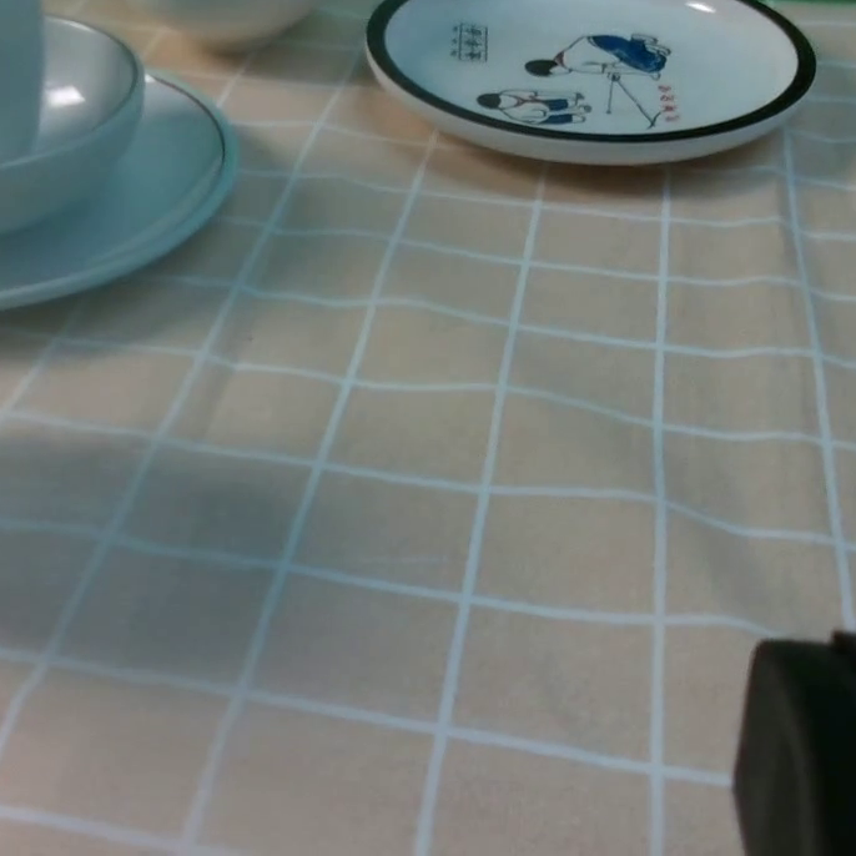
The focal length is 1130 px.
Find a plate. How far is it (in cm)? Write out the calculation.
Pixel: (569, 61)
Edges: (368, 52), (815, 74)
Size in pixels = sqrt((815 - 368)**2 + (74 - 52)**2) = 448 px
True size ~ 18.6 cm
Distance = focal length * true size / size in pixels = 1130 * 18.6 / 448 = 46.9 cm
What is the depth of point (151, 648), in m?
0.276
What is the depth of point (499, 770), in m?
0.254
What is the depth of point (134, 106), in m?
0.380
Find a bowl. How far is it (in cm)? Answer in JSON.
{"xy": [4, 196], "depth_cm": 35.3}
